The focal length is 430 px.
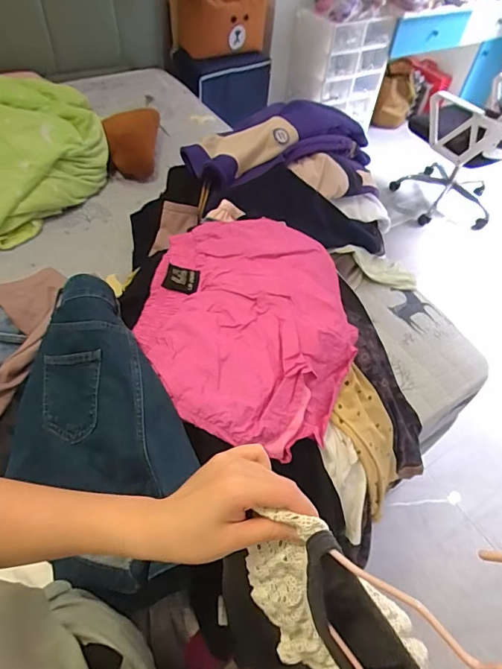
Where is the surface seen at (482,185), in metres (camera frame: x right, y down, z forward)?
(1.322, -0.849, 2.443)

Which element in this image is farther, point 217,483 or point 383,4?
point 383,4

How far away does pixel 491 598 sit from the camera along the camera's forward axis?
49.13 inches

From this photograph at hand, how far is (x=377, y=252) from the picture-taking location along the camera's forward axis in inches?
49.42

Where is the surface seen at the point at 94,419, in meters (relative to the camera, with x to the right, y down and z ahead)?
(-0.216, 0.117, 0.589)

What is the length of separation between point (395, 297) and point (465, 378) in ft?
0.943

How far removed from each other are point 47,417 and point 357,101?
257.3cm

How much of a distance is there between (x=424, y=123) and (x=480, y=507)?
1.825m

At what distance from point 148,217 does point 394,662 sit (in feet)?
3.954

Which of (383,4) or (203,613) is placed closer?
(203,613)

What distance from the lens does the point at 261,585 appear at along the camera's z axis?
0.324 metres

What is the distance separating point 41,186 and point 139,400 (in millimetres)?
986

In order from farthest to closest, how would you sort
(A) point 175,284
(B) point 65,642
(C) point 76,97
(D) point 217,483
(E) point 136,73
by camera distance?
(E) point 136,73 > (C) point 76,97 > (A) point 175,284 > (B) point 65,642 > (D) point 217,483

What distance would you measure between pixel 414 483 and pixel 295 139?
1.158 m

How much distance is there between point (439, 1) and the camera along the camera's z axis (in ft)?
7.151

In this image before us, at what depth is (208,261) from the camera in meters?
0.764

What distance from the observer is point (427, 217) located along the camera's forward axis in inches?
91.33

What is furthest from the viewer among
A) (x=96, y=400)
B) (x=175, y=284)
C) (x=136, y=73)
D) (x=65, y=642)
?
(x=136, y=73)

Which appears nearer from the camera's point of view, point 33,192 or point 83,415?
point 83,415

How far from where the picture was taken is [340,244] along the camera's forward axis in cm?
117.2

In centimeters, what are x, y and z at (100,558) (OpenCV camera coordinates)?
(-20.1, 30.0, 57.3)

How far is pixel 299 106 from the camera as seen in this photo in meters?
1.206

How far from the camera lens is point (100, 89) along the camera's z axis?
1.884 metres
